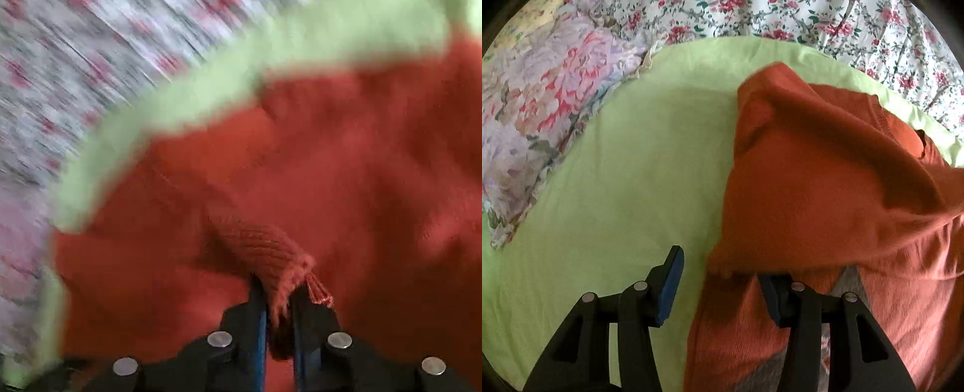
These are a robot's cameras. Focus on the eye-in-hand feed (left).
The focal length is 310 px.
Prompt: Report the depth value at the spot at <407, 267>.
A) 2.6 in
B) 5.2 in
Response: B

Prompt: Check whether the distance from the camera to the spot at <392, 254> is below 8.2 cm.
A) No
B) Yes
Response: A

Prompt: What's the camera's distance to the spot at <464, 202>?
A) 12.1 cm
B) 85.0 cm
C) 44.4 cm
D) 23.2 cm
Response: A

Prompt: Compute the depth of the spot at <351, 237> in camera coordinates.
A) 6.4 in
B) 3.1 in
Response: A

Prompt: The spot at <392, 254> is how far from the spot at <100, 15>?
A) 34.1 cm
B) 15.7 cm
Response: A

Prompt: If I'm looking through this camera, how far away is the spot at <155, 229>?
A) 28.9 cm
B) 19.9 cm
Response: A

